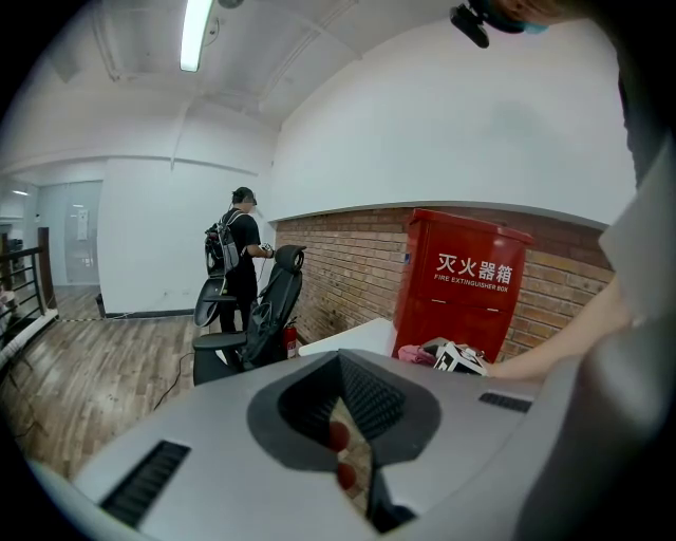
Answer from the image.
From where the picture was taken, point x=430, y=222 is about 35.1cm away.
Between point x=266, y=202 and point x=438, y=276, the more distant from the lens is point x=266, y=202.
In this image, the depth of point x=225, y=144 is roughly 166.1cm.
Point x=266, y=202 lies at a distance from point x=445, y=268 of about 261.4cm.
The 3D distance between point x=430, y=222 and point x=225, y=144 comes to 281.8cm.
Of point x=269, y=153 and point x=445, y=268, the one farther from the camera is point x=269, y=153.
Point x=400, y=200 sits 75.5cm from the camera.
